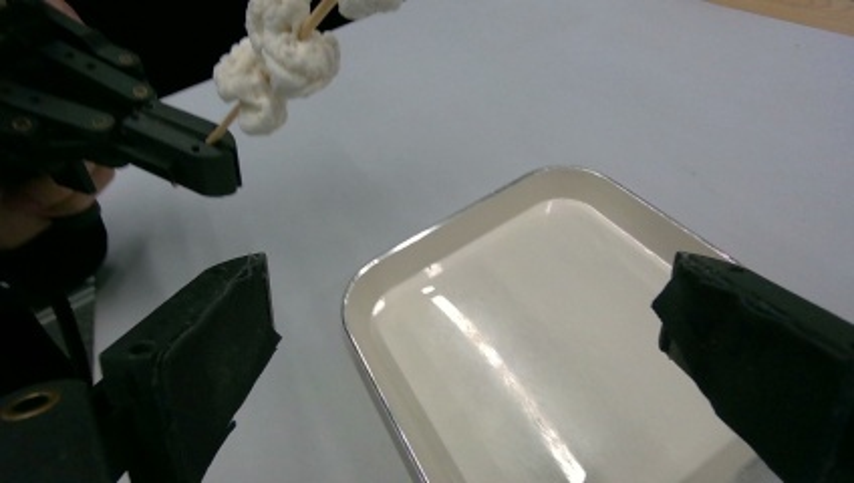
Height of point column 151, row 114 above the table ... 108 mm
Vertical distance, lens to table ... 178 mm
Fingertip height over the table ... 89 mm
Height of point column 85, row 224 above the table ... 51 mm
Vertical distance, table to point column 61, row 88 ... 117 mm
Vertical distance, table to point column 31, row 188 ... 84 mm
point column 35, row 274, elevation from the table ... 39 mm
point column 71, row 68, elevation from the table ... 124 mm
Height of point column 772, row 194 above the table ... 0 mm
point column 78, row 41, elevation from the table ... 128 mm
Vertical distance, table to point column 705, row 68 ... 0 mm
